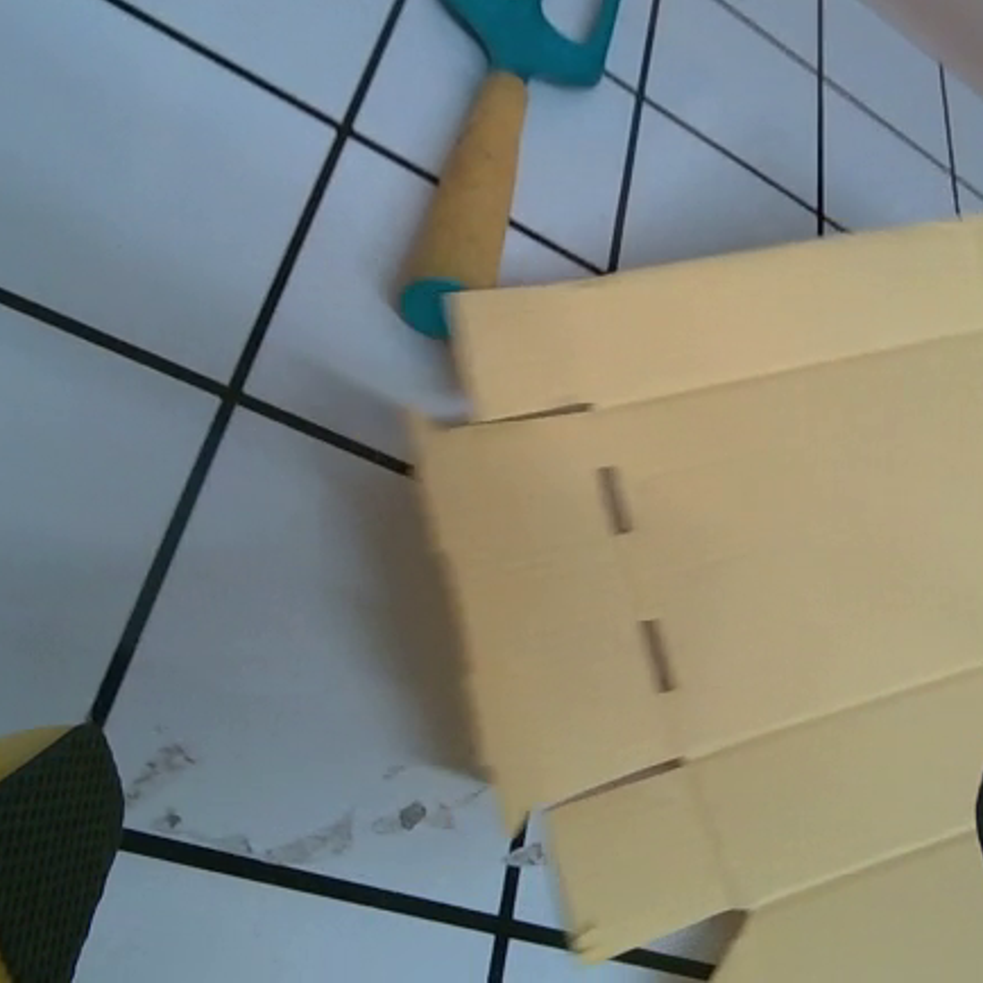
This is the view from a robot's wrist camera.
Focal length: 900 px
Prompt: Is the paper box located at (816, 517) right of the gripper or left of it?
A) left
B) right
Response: B)

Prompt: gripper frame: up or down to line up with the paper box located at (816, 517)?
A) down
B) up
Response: A)

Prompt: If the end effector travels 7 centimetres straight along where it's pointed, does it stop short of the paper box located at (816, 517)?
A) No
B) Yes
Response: B)

